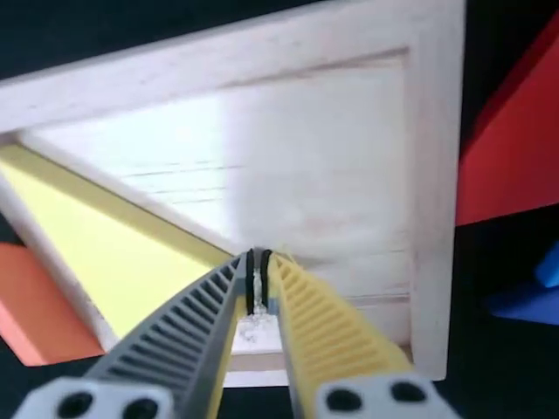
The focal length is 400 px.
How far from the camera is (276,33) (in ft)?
0.281

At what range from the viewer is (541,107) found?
9.0 centimetres

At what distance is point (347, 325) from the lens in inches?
3.78

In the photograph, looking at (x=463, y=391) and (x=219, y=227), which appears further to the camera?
(x=463, y=391)

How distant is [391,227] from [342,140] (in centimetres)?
3.2

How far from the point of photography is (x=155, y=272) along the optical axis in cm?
12.6

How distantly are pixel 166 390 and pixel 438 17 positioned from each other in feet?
0.295

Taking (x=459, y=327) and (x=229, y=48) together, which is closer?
(x=229, y=48)

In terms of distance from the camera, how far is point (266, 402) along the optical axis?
16.9 centimetres

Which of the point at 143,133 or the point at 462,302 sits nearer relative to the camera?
the point at 143,133

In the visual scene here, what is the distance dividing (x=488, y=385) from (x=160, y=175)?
147 millimetres

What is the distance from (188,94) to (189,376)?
0.064 m

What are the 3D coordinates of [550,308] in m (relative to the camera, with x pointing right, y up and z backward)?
(0.086, -0.032, -0.121)

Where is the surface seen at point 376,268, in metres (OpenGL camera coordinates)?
(0.034, -0.020, -0.126)

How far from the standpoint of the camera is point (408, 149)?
101 mm

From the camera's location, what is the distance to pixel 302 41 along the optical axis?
0.087 m

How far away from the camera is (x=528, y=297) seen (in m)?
0.122

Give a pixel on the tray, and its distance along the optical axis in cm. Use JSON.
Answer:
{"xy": [432, 175], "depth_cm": 10.1}
